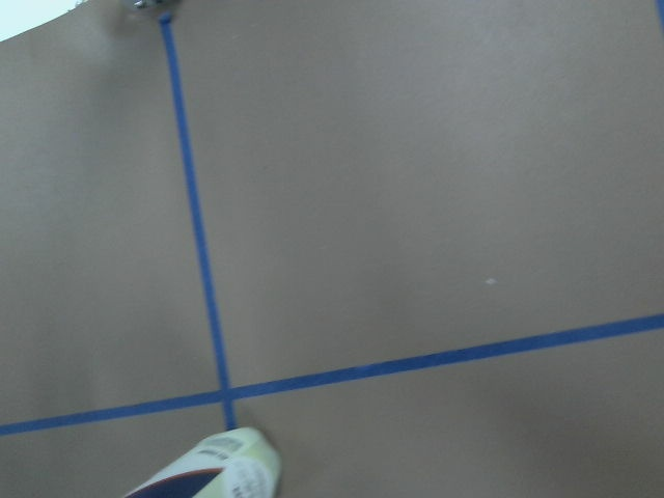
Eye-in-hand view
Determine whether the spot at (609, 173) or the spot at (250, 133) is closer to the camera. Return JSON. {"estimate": "spot at (609, 173)"}
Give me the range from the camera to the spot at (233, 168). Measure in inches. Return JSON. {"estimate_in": 17.0}
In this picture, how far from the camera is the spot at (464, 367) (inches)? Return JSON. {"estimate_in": 14.6}
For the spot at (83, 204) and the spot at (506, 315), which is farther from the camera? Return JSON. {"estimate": "spot at (83, 204)"}
